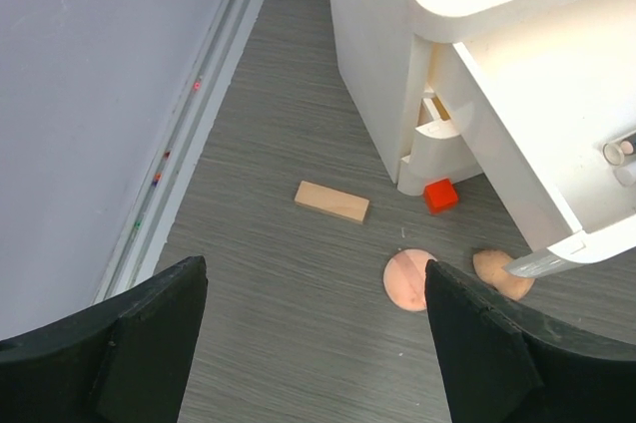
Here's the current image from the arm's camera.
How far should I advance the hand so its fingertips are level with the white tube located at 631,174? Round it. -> roughly 11 cm
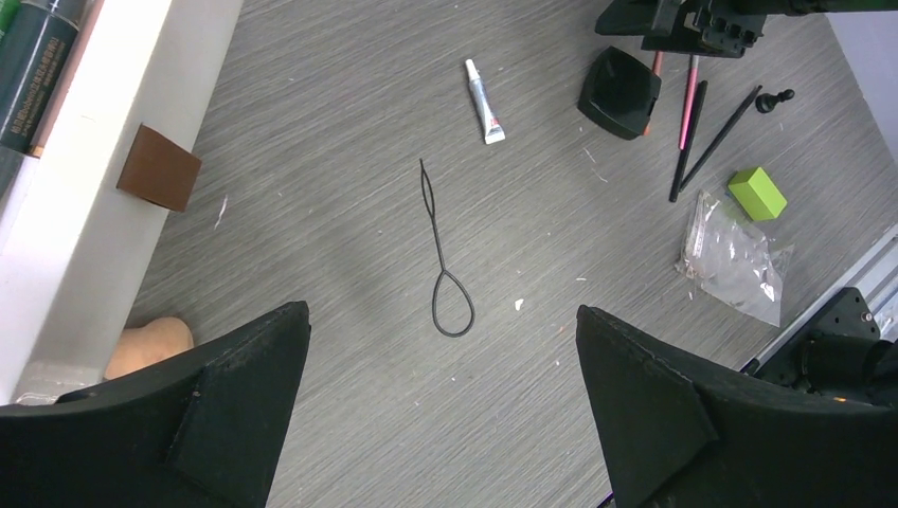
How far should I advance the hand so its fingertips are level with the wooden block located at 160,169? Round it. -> roughly 3 cm
